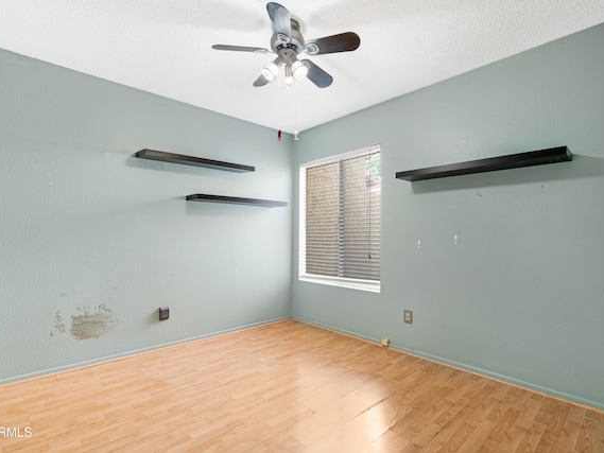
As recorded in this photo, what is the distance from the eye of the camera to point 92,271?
2765 millimetres

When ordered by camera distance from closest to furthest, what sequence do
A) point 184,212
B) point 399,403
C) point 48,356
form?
point 399,403 < point 48,356 < point 184,212

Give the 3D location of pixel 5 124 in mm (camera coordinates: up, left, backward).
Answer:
(796, 2315, -2403)

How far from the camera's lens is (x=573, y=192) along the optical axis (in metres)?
2.24

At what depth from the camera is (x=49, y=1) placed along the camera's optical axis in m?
1.90

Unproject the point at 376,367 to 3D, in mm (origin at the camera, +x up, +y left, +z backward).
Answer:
(-1223, -642, -2738)

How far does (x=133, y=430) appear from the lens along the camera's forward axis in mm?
1819

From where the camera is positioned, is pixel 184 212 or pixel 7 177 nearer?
pixel 7 177

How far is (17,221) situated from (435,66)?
3616mm

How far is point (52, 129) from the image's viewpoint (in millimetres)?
2597

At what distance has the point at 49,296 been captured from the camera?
255 cm

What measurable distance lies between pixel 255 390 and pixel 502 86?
3.06m

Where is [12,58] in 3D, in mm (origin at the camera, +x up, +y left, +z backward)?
(1324, 2289, -2429)

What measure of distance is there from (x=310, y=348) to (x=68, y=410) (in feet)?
6.53

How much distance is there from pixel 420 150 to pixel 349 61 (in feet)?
3.59

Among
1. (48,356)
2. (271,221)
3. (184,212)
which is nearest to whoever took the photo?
(48,356)

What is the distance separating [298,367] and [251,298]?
52.3 inches

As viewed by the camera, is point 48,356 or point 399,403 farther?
point 48,356

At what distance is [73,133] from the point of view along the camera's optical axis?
2.69m

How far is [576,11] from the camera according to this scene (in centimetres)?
202

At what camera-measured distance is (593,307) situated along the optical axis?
2148 mm

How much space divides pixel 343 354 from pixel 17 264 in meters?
2.86

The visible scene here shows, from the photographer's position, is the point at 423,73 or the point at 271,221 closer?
the point at 423,73
